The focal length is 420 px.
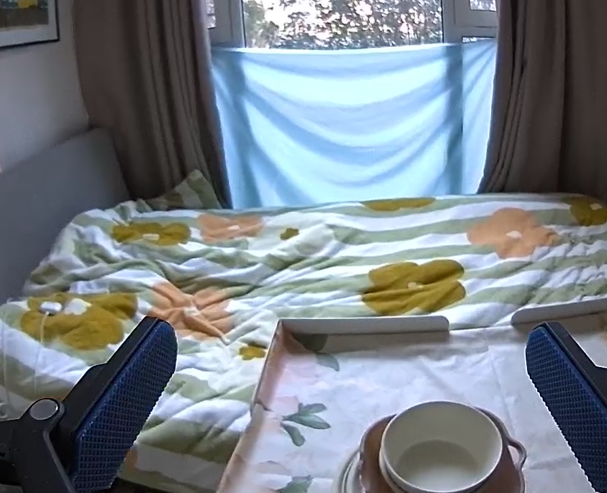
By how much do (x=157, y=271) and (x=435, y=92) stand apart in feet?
4.045

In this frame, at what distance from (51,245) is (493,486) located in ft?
4.105

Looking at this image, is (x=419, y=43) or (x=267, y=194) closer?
(x=419, y=43)

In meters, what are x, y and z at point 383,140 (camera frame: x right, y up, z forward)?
(0.324, 0.431, 1.640)

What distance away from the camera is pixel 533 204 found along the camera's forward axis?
4.175ft

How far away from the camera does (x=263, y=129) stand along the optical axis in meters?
1.674

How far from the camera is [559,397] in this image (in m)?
0.091

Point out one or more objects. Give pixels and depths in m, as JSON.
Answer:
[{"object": "cream bowl", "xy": [438, 456], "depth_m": 0.366}, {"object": "small cloth-covered table", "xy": [286, 439], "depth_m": 0.474}, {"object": "flowered quilt", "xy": [326, 263], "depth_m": 1.178}]

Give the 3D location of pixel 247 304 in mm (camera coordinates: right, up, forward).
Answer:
(-144, -149, 1061)

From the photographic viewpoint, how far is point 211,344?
0.946m

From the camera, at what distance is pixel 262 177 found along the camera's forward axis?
69.60 inches

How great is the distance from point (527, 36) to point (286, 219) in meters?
1.083

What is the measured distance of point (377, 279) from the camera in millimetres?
1063

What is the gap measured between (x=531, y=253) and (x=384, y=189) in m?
0.767

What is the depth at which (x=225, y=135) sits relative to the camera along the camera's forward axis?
1706 millimetres

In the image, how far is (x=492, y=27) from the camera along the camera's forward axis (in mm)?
1389

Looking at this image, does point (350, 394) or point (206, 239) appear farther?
point (206, 239)

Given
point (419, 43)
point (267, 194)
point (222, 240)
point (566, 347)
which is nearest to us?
point (566, 347)
